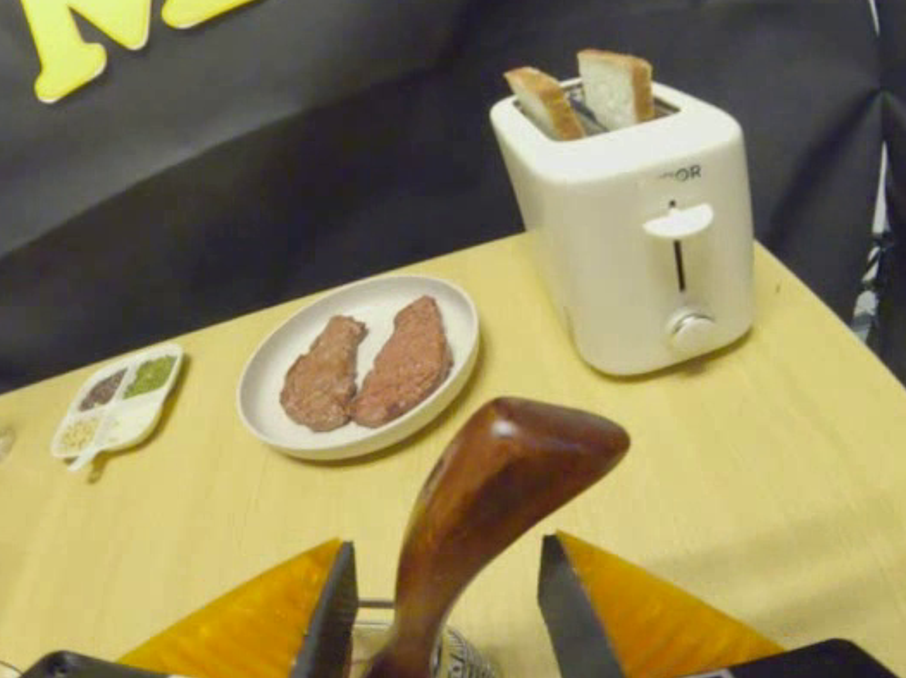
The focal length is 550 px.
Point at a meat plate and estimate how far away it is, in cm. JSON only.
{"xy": [367, 300], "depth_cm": 50.0}
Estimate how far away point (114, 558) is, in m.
0.340
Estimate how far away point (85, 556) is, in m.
0.349
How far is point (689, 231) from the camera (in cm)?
24.3
